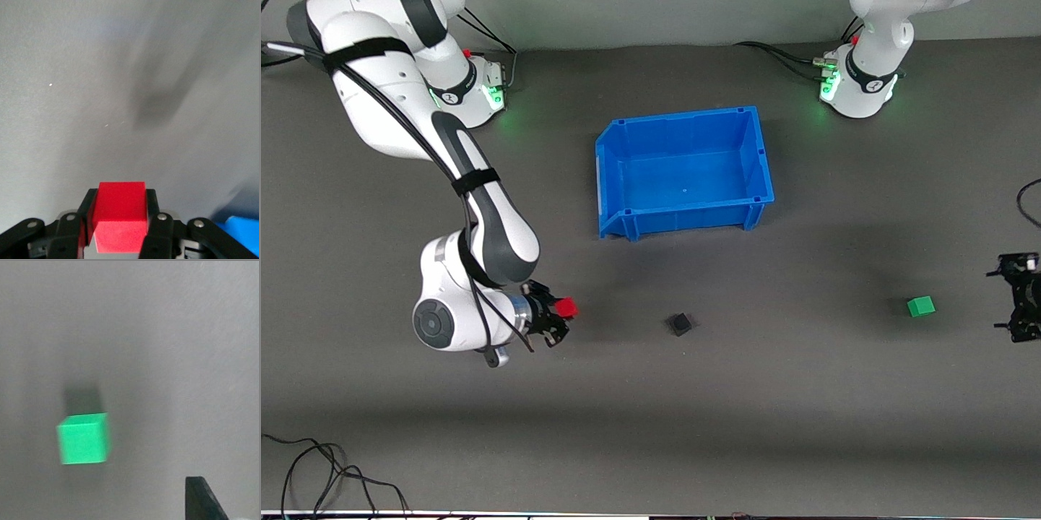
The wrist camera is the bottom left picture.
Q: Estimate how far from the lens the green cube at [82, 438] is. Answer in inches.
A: 12.5
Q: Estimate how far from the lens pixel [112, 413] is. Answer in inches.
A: 13.7
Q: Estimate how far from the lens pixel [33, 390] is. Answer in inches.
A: 13.8
